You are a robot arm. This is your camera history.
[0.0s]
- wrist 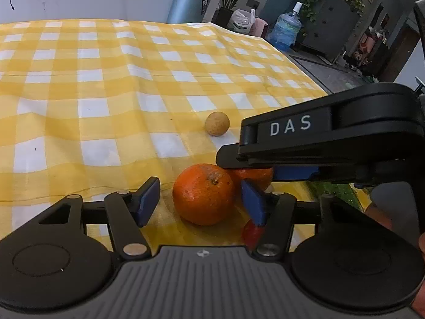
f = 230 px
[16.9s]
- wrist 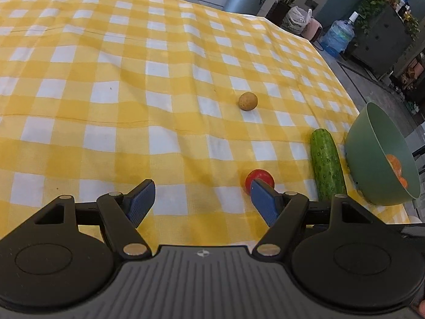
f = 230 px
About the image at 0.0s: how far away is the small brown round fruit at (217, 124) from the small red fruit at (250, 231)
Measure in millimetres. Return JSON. {"answer_mm": 112}
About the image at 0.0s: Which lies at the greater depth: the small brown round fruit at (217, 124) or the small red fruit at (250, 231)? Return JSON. {"answer": "small brown round fruit"}
